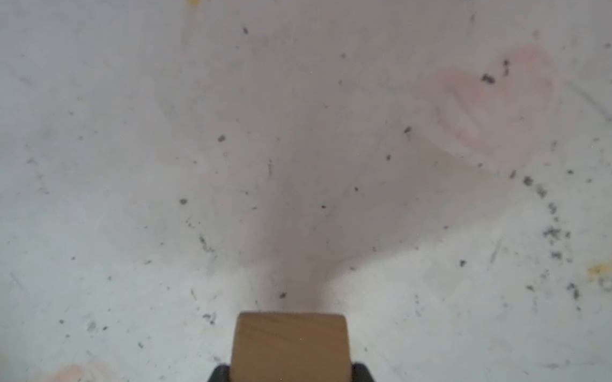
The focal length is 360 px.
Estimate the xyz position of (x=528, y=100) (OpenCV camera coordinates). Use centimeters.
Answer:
(6.2, -2.4, 10.3)

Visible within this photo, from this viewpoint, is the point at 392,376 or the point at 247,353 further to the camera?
the point at 392,376

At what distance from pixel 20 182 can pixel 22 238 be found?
18 mm

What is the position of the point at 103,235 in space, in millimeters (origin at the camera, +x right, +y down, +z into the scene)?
(-67, 14, 116)

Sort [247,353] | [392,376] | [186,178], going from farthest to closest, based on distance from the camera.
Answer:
[392,376] → [186,178] → [247,353]

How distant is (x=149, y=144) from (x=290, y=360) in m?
0.070

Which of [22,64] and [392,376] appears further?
[392,376]

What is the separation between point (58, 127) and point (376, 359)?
126 millimetres

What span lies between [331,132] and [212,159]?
37mm

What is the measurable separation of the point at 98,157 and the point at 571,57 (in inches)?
5.41

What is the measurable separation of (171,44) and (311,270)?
7.7cm

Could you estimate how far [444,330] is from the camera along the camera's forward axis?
0.125 m

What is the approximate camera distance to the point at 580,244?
4.54 inches

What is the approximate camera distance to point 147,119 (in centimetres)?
10.5

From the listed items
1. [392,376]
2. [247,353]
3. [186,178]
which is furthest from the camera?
[392,376]

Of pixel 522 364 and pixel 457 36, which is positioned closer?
pixel 457 36

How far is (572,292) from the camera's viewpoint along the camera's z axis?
0.121 m

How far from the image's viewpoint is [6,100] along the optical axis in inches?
4.06

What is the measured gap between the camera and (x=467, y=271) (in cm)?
11.9

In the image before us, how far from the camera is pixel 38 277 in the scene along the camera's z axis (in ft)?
0.397

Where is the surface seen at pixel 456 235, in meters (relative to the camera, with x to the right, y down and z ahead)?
(0.047, 0.013, 0.115)

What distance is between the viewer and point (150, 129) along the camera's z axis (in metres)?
0.106

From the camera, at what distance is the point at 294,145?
10.7 centimetres
